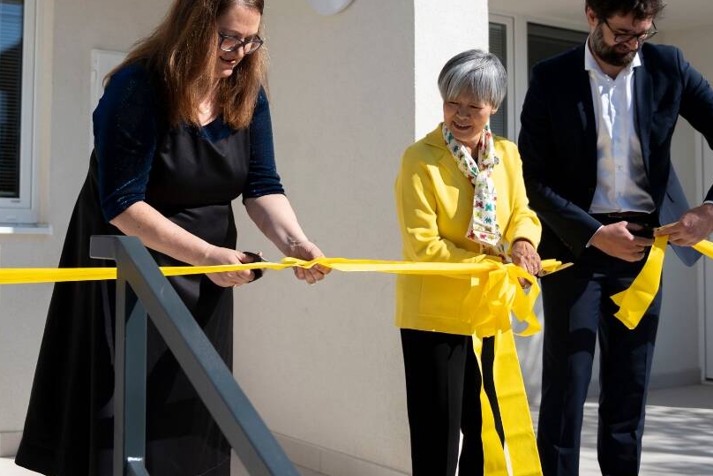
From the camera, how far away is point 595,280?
314cm

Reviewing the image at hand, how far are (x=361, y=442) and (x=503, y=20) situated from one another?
3.65 m

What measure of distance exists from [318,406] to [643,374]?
2.03 meters

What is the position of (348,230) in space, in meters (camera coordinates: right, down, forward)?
(-0.04, -0.04, 4.53)

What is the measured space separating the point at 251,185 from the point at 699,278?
234 inches

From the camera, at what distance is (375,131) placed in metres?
4.37

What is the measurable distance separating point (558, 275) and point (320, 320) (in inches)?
72.0

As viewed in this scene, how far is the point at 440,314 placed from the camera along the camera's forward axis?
2846 millimetres

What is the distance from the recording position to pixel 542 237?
3.33 metres

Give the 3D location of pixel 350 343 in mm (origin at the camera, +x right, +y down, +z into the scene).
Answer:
(-27, 507, 4556)

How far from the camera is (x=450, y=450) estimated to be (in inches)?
114

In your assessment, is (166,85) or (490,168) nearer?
(166,85)

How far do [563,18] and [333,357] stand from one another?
374 cm

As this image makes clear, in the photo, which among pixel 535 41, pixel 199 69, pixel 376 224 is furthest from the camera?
pixel 535 41

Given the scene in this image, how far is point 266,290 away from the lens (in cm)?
526

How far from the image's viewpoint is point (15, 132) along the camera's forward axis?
530 cm

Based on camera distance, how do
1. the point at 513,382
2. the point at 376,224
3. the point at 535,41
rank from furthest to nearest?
the point at 535,41
the point at 376,224
the point at 513,382

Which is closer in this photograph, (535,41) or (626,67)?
(626,67)

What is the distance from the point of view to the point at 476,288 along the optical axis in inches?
111

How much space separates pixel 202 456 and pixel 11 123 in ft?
10.6

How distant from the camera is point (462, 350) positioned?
2928 millimetres

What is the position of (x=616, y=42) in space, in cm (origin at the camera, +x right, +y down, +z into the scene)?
(84, -63, 302)
